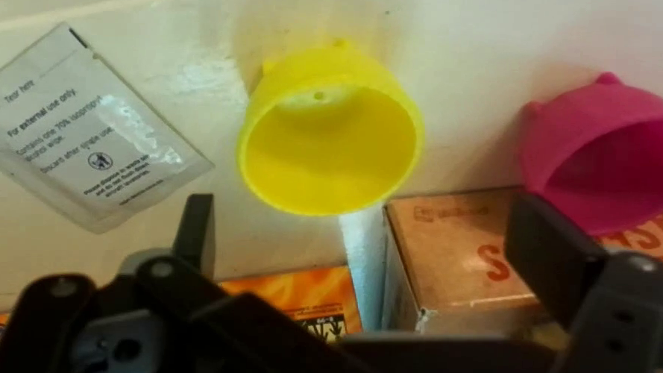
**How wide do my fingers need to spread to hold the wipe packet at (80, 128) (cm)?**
I'd estimate 7.9 cm.

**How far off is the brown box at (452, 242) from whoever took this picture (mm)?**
That's 216 mm.

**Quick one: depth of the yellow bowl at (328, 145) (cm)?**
The camera is 19.8 cm from the yellow bowl at (328, 145).

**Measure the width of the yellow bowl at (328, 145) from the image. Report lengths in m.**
Maybe 0.055 m.

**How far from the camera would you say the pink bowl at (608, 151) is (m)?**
Approximately 0.211 m.

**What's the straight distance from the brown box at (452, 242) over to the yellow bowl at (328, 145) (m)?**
Looks like 0.066 m.

